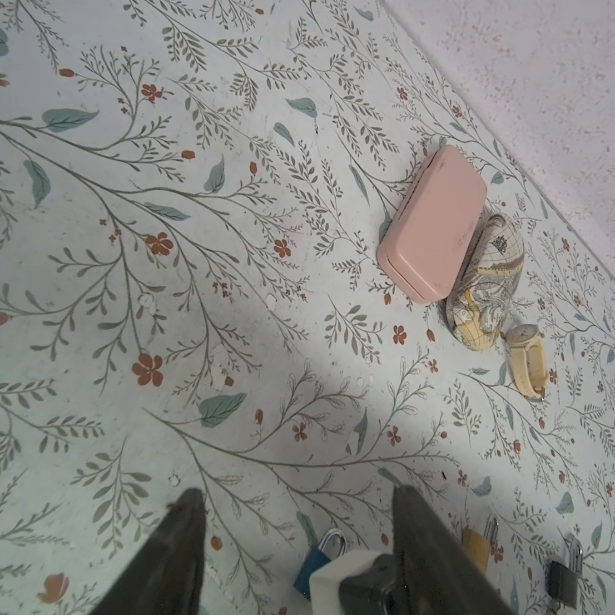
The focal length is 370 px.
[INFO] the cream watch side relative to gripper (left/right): Right.
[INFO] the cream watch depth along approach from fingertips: 0.264 meters.
